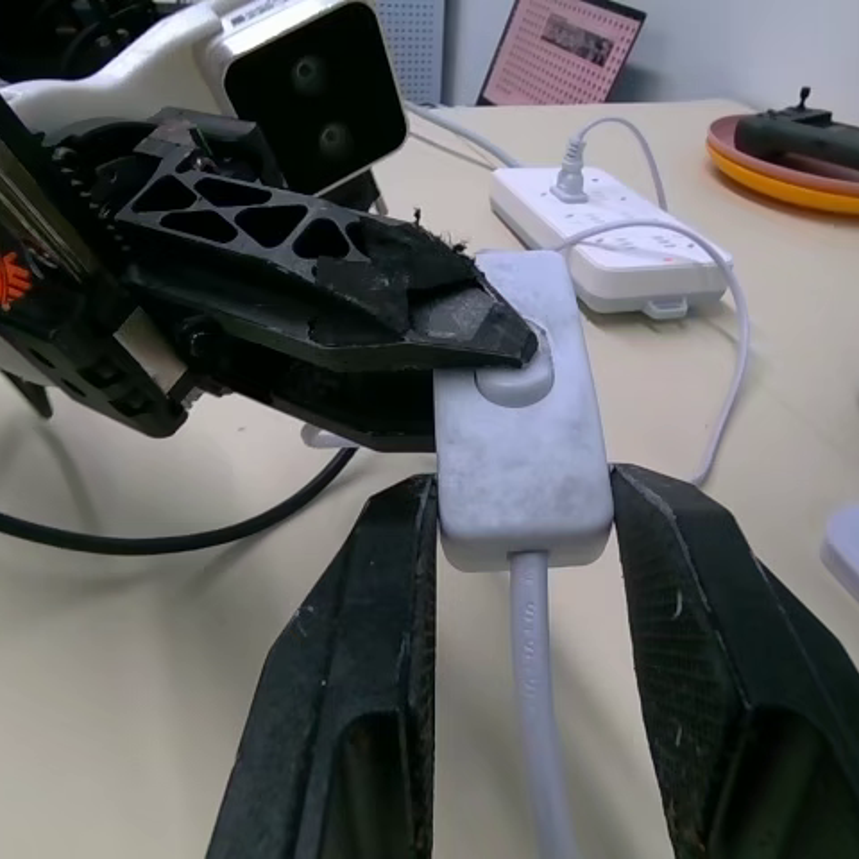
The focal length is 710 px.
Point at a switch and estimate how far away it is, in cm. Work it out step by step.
Location: (521, 450)
Opposite edges: (435, 414), (598, 406)
Span in pixels = √((598 − 435)² + (414 − 406)²) = 163 px
True span ≈ 2.3 cm
Depth = focal length × true span ÷ span in pixels = 710 × 2.3 ÷ 163 = 10.0 cm
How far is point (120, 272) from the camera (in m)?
0.116
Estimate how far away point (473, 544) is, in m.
0.095
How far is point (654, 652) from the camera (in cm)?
7.9
